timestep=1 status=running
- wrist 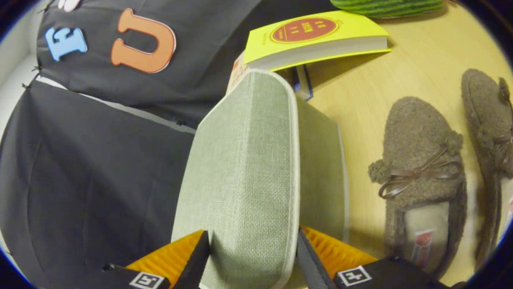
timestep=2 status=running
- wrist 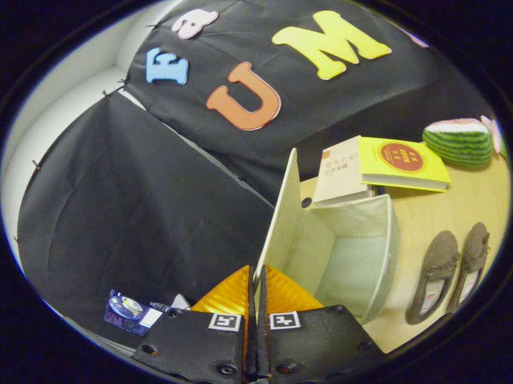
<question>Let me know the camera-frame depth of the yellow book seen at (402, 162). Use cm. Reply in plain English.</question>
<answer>It's about 32.8 centimeters away.</answer>
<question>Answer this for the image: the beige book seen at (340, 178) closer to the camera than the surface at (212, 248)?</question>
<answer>Yes</answer>
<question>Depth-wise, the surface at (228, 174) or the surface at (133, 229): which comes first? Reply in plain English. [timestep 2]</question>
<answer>Looks like the surface at (133, 229).</answer>
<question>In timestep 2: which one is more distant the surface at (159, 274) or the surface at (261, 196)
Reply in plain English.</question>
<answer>I'd go with the surface at (261, 196).</answer>
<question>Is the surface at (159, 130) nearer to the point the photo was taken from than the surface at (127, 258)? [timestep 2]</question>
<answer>No</answer>
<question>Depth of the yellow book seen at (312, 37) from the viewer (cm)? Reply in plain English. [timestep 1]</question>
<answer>Approximately 27.6 centimeters.</answer>
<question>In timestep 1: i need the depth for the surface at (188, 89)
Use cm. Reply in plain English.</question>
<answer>Looks like 78.6 centimeters.</answer>
